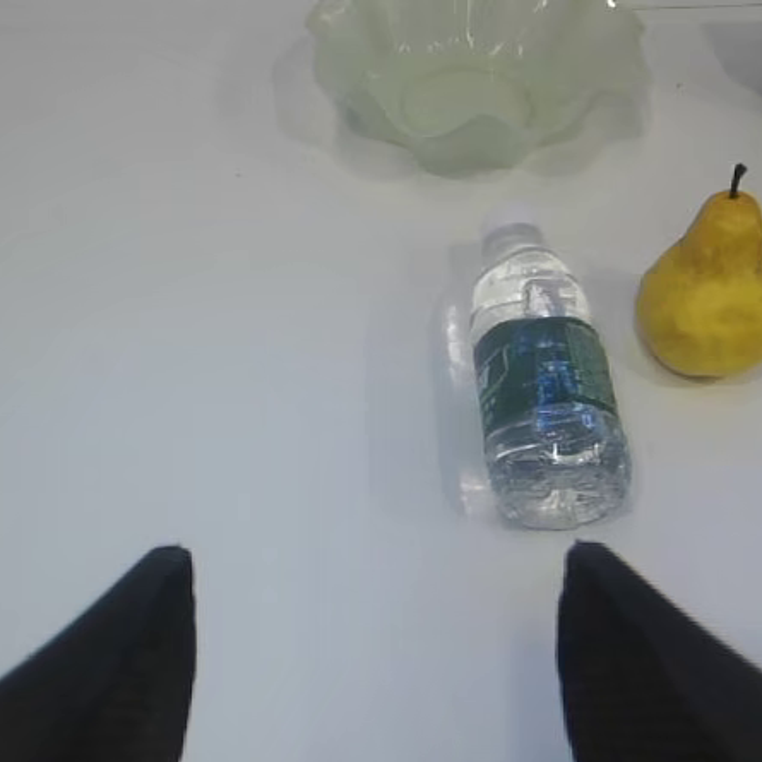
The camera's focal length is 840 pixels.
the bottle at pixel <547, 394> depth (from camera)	0.358 meters.
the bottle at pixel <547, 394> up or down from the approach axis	Down.
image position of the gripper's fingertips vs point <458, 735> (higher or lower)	Higher.
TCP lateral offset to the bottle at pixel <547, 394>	Right 0.076 meters.
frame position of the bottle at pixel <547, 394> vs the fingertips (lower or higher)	Higher.
